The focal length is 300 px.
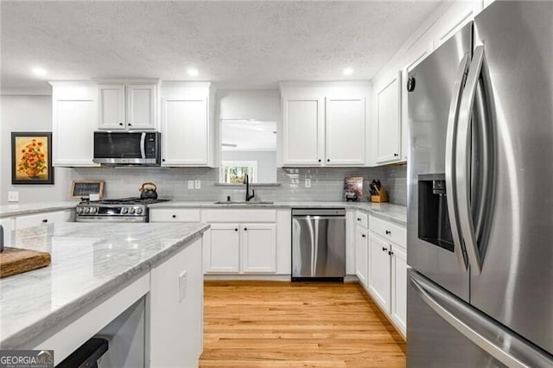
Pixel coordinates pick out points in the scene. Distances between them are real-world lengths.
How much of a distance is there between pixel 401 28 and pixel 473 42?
161cm

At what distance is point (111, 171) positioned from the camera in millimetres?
3891

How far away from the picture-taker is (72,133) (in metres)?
3.57

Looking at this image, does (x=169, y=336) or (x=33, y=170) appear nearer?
(x=169, y=336)

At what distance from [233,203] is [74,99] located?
89.4 inches

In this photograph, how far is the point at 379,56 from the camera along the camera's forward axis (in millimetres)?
2836

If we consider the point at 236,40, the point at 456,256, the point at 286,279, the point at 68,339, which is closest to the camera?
the point at 68,339

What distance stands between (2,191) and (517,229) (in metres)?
5.25

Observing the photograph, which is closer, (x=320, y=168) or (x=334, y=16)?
(x=334, y=16)

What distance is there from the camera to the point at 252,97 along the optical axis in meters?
3.92

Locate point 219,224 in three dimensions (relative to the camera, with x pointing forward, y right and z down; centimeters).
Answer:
(329, -64, 45)

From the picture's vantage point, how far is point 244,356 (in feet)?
6.26

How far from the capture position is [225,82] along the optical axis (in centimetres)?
362

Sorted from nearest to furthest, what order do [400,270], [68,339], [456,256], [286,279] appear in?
[68,339] < [456,256] < [400,270] < [286,279]

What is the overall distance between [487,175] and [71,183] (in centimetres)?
451

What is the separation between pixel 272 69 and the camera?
3168mm

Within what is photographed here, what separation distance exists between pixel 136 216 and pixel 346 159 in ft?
8.06

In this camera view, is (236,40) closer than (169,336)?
No

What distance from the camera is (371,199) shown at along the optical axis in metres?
3.69

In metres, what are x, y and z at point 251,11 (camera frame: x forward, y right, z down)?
(2.11, -0.18, -1.23)

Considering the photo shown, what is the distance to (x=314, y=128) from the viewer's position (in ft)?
11.7

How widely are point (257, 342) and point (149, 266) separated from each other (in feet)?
4.52

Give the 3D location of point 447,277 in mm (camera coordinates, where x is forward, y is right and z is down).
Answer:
(1079, 624, 343)
